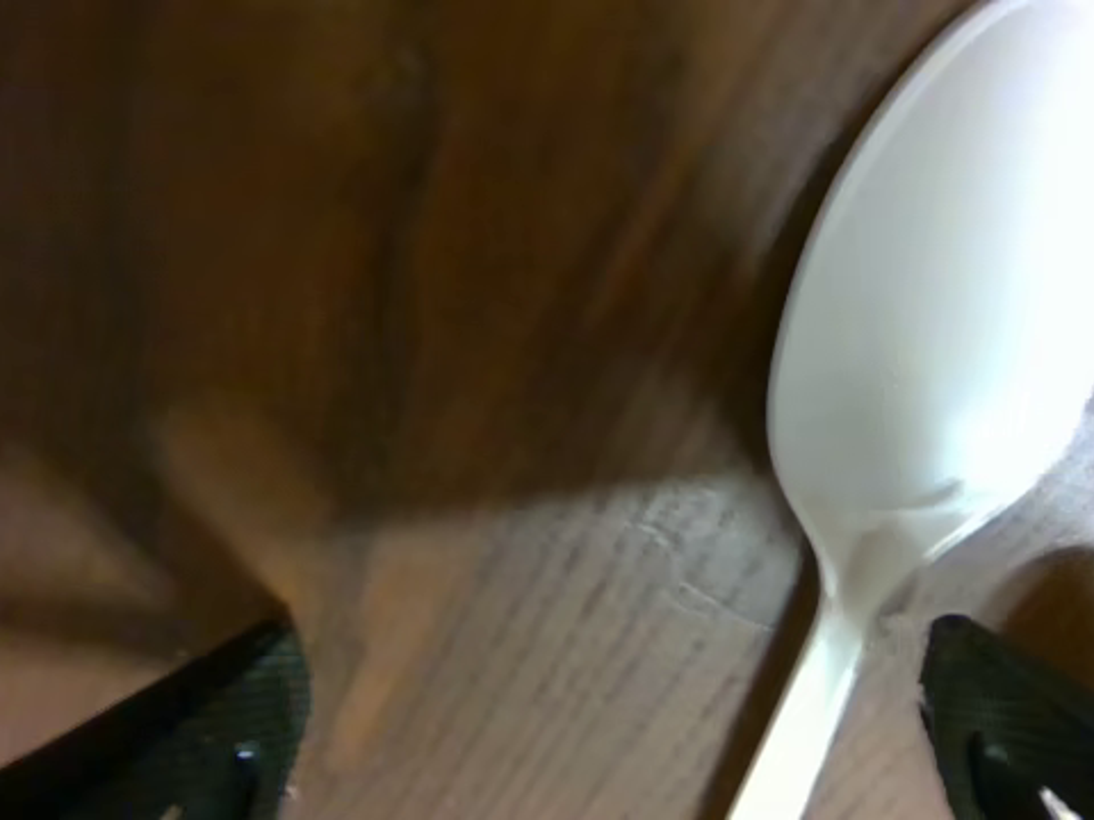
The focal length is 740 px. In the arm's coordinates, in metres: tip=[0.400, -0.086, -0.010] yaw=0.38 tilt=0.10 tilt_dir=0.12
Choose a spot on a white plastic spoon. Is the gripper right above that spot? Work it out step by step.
White plastic spoon: at (967, 253)
Where the gripper would land: (594, 649)
Gap right in the picture: about 0.038 m
Gap up in the picture: about 0.054 m
Picture right, in the arm's axes = (cos(yaw), sin(yaw)) = (cos(0.38), sin(0.38)) = (0.929, 0.371)
Picture up, in the arm's axes = (-sin(yaw), cos(yaw)) = (-0.371, 0.929)
Move = gap right * picture right + gap up * picture up = 0.038 * (0.929, 0.371) + 0.054 * (-0.371, 0.929) = (0.015, 0.064) m
Target = tip + move = (0.400, -0.086) + (0.015, 0.064) = (0.415, -0.022) m
Distance to move = sqrt(0.015^2 + 0.064^2) = 0.066 m
Lined up (within 0.02 m)? 0.066 >= 0.02, so no
